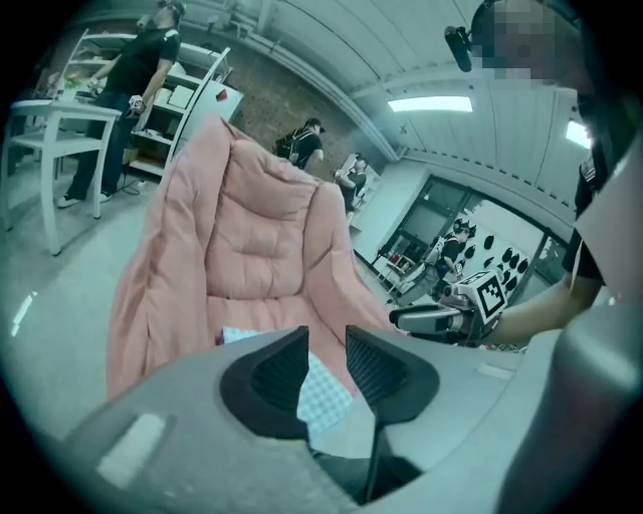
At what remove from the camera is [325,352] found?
1.285 ft

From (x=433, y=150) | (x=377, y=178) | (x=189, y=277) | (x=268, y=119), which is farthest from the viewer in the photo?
(x=377, y=178)

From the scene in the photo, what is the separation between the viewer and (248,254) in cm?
49.8

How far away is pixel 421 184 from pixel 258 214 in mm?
3598

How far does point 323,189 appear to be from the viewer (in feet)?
2.160

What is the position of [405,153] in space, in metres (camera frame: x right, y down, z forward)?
(1.972, -2.395, 3.019)

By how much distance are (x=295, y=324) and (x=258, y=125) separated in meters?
2.991

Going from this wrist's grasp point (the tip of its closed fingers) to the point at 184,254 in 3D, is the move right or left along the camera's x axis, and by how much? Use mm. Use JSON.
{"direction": "left", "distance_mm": 284}

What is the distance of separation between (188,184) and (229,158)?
189 mm

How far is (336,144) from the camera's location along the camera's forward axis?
2724 mm

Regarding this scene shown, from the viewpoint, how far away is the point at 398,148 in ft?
9.991

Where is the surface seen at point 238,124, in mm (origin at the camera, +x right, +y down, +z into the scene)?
(-1390, -2081, 1844)

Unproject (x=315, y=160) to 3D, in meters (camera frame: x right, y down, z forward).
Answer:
(-0.097, -1.146, 1.717)

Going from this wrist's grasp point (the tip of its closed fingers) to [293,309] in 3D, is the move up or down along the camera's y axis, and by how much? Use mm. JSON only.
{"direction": "down", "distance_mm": 148}

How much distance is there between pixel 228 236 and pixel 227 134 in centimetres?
34.4

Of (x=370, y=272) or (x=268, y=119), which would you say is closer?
(x=268, y=119)

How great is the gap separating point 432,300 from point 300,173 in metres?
2.969

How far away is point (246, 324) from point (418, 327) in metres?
0.426

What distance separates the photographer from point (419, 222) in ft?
9.546

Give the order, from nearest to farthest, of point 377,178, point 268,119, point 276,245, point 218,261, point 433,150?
point 218,261, point 276,245, point 268,119, point 433,150, point 377,178

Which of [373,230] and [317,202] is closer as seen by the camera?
[317,202]

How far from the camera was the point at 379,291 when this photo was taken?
8.040ft

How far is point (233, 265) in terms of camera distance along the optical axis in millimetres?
440

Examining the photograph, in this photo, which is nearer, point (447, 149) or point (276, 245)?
point (276, 245)

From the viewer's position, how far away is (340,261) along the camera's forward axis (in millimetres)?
561

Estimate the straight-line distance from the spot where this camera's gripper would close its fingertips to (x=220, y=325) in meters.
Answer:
0.368

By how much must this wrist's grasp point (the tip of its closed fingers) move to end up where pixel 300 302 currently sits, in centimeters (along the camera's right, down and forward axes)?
(-9.2, 13.3, 42.6)
